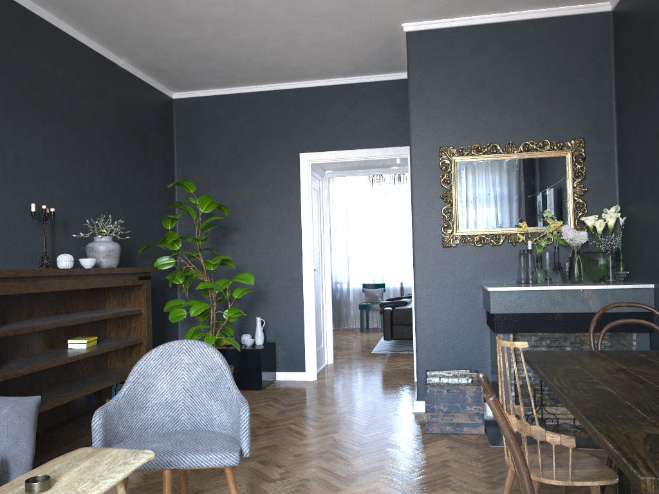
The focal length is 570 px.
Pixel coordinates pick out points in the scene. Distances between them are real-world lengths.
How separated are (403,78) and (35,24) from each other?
320 cm

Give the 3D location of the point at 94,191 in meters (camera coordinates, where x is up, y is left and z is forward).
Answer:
(0.52, 1.88, 4.58)

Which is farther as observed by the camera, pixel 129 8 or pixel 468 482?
pixel 129 8

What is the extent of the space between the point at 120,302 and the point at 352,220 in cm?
609

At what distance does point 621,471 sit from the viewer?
2.39m

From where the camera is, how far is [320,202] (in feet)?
21.5

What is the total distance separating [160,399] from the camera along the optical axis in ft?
8.60

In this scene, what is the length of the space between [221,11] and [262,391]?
10.6 ft

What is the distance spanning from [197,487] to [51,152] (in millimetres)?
2578

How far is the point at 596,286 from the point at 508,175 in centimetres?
110

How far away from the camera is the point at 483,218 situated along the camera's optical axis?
14.1 ft

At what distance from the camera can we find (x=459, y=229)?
4.34m

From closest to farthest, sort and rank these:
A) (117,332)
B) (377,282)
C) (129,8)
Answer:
(129,8)
(117,332)
(377,282)

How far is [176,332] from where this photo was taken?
594cm

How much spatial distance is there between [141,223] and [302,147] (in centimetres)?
174

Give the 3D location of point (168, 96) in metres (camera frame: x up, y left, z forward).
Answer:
(1.66, 1.67, 5.93)

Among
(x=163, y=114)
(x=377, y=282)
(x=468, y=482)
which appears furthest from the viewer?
(x=377, y=282)

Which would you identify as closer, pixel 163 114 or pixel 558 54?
pixel 558 54

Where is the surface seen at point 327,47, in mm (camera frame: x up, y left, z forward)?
(1777, 19, 4853)

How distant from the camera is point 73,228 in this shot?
4.30 m

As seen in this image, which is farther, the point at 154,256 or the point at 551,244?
the point at 154,256

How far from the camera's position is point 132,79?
5.21 m

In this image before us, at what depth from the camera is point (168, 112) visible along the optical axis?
5.92m
